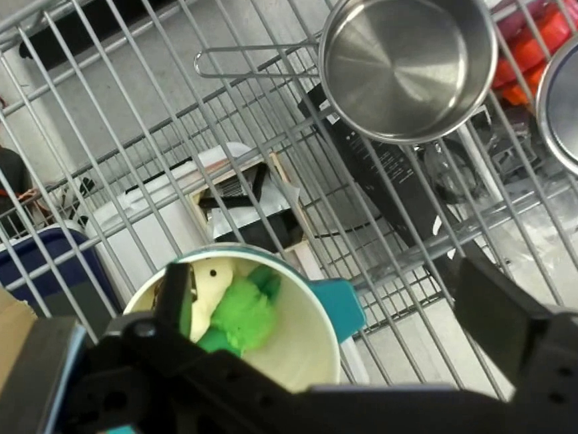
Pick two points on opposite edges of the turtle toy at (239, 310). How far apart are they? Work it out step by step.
Actual span ≈ 3.6 cm
Opposite edges: (220, 299), (272, 329)
Span in the image = √((272 - 220)² + (329 - 299)²) = 60 px
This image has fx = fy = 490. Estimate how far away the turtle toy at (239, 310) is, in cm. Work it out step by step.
Distance = focal length × actual span / span in the image = 490 × 3.6 / 60 = 29.4 cm
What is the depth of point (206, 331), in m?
0.28
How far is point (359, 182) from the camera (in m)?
0.87
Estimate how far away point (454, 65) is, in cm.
29.7
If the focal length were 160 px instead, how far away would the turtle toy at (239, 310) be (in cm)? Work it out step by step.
Distance = focal length × actual span / span in the image = 160 × 3.6 / 60 = 9.6 cm
